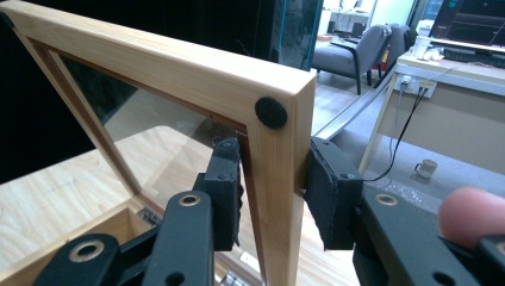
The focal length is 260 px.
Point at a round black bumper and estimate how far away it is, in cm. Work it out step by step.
Location: (270, 112)
Endpoints: (258, 100), (284, 126)
Span in the image = sqrt((284 - 258)^2 + (126 - 100)^2) = 37 px
Real span ≈ 1.1 cm
Distance from the camera = focal length * real span / span in the image = 260 * 1.1 / 37 = 7.7 cm
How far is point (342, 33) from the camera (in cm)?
497.0
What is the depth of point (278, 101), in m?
0.072
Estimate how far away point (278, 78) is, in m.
0.075
